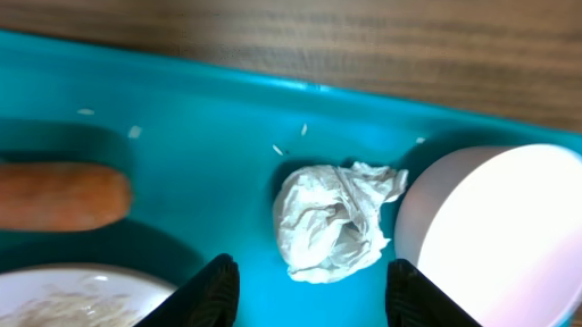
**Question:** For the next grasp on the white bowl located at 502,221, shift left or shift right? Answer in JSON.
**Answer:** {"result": "right"}

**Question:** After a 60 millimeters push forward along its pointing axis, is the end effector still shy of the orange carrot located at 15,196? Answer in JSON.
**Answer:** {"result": false}

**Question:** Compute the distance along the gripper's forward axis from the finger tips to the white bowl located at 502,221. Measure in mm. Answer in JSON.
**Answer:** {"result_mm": 103}

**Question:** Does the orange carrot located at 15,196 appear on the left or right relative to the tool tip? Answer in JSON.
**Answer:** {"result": "left"}

